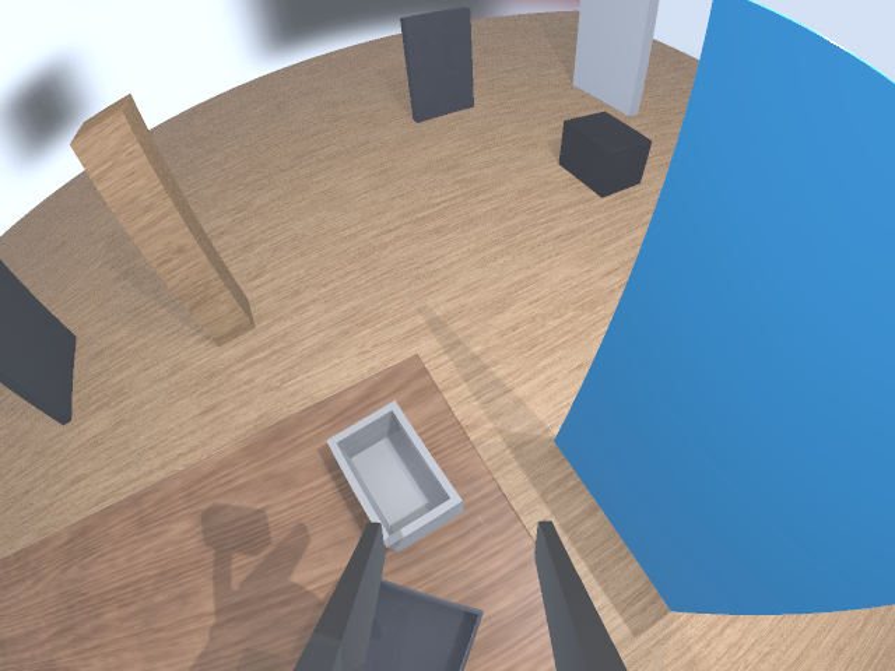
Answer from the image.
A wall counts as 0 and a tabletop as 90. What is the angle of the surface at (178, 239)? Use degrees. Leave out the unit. 0
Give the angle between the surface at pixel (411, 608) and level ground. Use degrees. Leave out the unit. 0
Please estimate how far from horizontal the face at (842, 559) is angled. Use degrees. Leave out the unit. 90
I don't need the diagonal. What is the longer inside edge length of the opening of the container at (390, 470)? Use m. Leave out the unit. 0.09
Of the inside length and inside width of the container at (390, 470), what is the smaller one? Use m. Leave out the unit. 0.05
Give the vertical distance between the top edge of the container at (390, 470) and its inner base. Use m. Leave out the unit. 0.04
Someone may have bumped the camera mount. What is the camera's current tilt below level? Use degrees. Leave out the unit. 56
